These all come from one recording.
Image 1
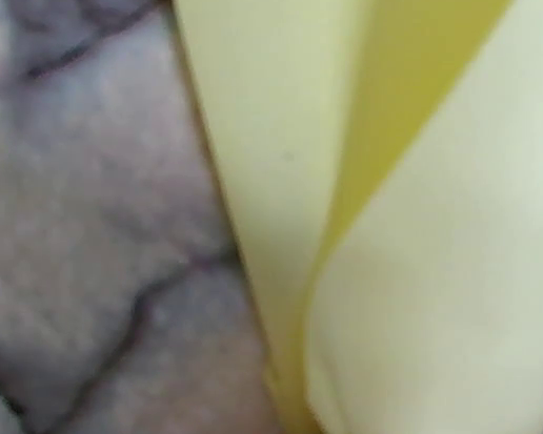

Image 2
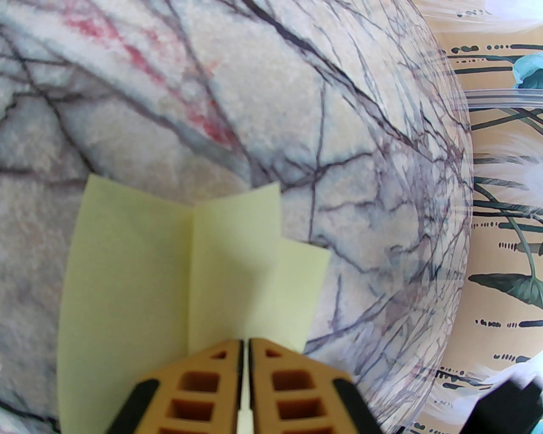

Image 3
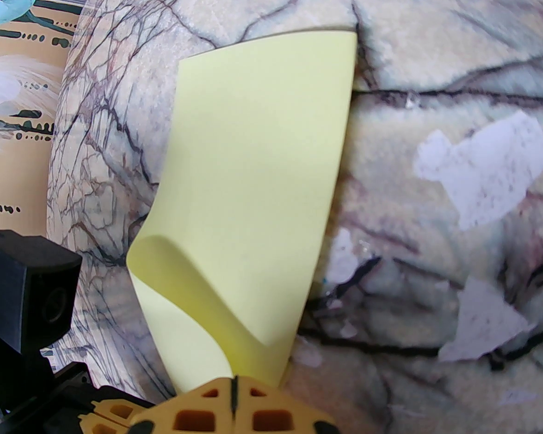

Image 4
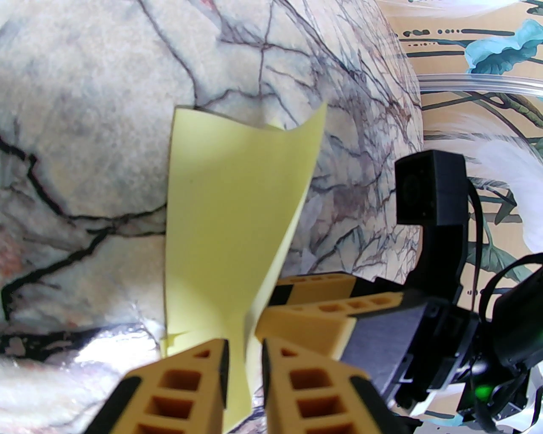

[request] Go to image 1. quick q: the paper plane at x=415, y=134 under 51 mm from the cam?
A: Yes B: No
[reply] B: No
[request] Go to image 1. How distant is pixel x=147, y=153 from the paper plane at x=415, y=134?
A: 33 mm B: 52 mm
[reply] A: 33 mm
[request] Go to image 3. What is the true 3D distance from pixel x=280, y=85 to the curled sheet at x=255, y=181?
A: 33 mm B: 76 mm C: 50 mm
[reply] A: 33 mm
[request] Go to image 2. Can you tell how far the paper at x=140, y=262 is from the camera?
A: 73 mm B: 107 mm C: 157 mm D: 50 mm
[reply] A: 73 mm
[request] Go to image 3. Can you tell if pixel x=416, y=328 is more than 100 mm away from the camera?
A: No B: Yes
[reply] A: No
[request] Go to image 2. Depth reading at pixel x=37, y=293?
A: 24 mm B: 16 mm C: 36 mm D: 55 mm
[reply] D: 55 mm
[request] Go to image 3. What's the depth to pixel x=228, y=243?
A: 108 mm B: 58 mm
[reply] A: 108 mm
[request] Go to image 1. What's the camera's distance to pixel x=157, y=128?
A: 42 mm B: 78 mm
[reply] B: 78 mm
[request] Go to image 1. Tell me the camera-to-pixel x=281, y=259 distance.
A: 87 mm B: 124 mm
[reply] A: 87 mm
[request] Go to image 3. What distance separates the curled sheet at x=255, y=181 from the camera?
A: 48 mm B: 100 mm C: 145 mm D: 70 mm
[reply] B: 100 mm
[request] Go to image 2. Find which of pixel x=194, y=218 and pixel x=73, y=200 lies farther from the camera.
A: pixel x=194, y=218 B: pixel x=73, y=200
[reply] A: pixel x=194, y=218
